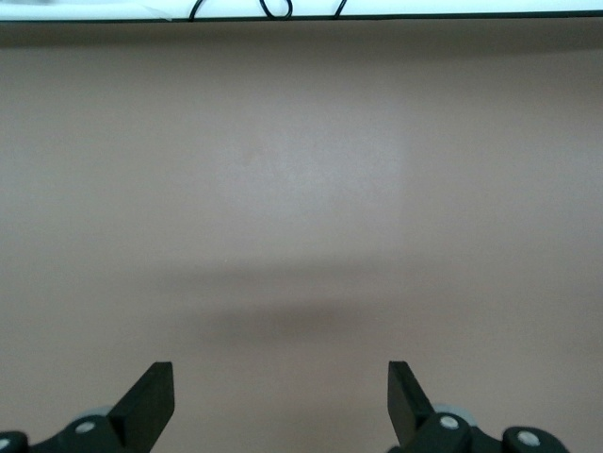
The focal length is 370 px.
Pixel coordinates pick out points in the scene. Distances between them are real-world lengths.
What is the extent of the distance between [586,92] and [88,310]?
845 millimetres

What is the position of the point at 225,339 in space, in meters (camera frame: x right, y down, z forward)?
(-0.123, 0.170, 0.570)

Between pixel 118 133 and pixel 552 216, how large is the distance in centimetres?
68.6

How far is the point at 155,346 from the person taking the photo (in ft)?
1.862

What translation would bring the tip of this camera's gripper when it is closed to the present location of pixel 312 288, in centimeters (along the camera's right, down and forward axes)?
(2.3, 2.7, 40.5)

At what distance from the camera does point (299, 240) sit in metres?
0.564

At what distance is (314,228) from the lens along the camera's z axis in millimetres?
564

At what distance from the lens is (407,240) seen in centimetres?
56.9

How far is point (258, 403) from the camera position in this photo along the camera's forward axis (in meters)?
0.577

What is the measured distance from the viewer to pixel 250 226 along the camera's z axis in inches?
22.09

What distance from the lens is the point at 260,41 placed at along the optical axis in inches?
21.46

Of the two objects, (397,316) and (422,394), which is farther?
(397,316)

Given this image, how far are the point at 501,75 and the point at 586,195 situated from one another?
0.762 ft

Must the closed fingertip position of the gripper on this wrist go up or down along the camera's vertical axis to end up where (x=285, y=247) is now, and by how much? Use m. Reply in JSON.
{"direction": "up", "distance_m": 0.036}

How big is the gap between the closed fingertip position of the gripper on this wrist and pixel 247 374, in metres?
0.448

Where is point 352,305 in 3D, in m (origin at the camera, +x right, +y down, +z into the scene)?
(0.076, 0.117, 0.572)

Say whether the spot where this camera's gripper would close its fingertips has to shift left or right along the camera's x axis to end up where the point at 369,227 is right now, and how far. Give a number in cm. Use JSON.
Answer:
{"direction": "right", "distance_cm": 11.1}

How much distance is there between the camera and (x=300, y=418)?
0.580m

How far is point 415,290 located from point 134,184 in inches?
18.28

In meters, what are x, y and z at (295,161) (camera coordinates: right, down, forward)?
(-0.014, -0.105, 0.557)

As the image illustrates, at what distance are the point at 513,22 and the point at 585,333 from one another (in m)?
0.504

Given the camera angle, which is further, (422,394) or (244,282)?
(244,282)

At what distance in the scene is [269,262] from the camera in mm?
565

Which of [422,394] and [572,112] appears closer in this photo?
[422,394]

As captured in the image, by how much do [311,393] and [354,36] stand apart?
21.87 inches
